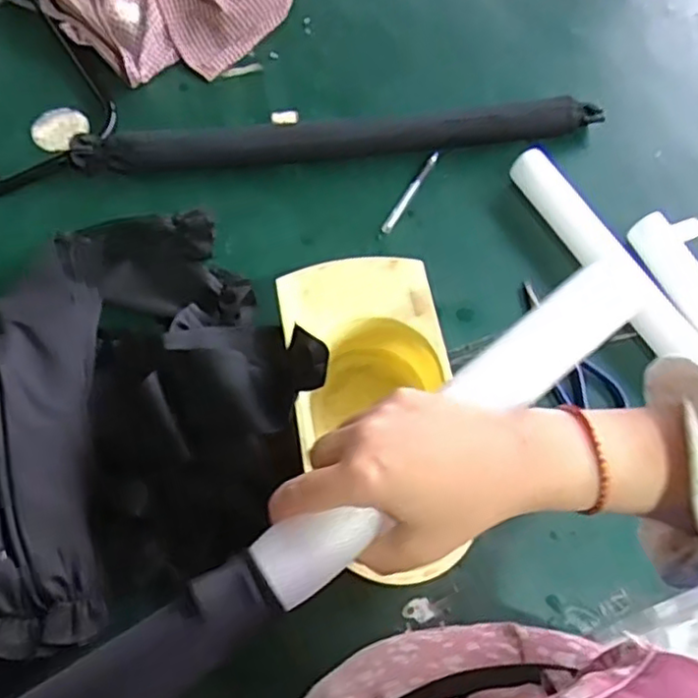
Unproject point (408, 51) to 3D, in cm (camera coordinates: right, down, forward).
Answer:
(7.9, -39.3, 88.9)

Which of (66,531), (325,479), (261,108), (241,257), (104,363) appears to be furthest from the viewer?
(261,108)

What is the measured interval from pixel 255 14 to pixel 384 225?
0.35 metres

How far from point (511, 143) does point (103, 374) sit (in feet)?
1.77

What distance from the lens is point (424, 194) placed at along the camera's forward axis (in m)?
0.81

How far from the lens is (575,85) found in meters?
0.85

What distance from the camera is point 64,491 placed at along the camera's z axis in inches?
24.35

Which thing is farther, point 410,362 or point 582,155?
point 582,155

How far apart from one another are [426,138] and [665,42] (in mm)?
391

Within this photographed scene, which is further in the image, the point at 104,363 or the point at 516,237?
the point at 516,237

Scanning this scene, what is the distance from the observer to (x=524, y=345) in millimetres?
445

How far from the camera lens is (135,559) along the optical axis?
0.61 m

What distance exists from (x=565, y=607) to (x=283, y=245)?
48.0cm

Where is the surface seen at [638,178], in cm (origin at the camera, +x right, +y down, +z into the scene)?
(36.7, -21.6, 85.3)

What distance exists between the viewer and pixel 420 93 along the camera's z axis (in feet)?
2.83

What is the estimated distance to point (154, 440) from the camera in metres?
0.62

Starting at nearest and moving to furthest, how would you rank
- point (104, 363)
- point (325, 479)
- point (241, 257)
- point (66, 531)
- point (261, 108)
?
point (325, 479), point (66, 531), point (104, 363), point (241, 257), point (261, 108)

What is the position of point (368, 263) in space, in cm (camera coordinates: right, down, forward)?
(1.9, -8.4, 66.0)

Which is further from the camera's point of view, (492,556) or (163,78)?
(163,78)

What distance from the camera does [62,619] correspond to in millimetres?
581

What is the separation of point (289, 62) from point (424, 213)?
289 millimetres

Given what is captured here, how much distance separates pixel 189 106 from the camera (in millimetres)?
862

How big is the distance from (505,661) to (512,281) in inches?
17.39
